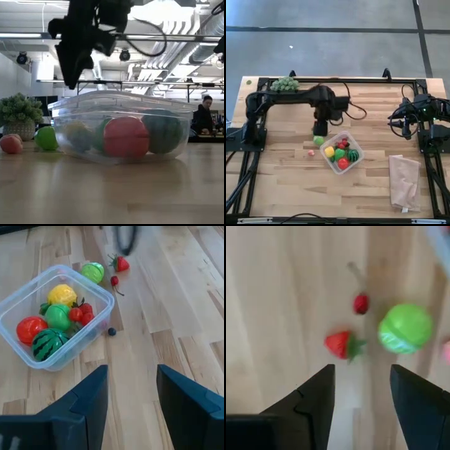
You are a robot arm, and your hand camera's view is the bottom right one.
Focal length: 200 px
I'm wondering how far the cherry at pixel x=361, y=304 is from the strawberry at pixel x=342, y=344. Tell me briefly. roughly 1.9 inches
Jaw opening for the green ball at pixel x=405, y=328? Answer in a sentence. I'd put it at 2.2 inches.
